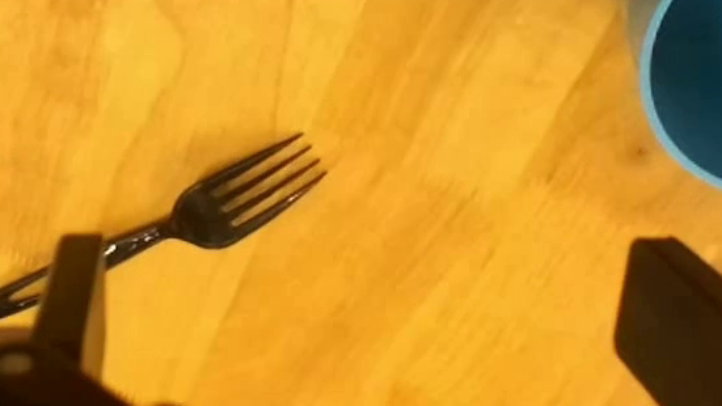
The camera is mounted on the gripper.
Q1. Give me the range from the camera to the fork at <190, 219>. (in meters) Roughly is fine.
A1. The camera is 0.36 meters from the fork at <190, 219>.

Q2. camera to pixel <223, 211> distance pls
(in meters) Roughly is fine.
A2. It's 0.36 meters away.

Q3. How far is pixel <9, 199> from me, looking through this camera (meters)? Roughly is fine.
A3. 0.38 meters.

Q4. How far into the scene is pixel <83, 100>, counting from the camera (meters)? Roughly is fine.
A4. 0.36 meters from the camera.

Q5. please estimate depth for pixel <273, 212>
(in meters) Roughly is fine.
A5. I'd estimate 0.37 meters.

Q6. Tell me how far into the scene pixel <220, 267> sits, measured from the camera. (in meters) Roughly is fine.
A6. The depth is 0.39 meters.

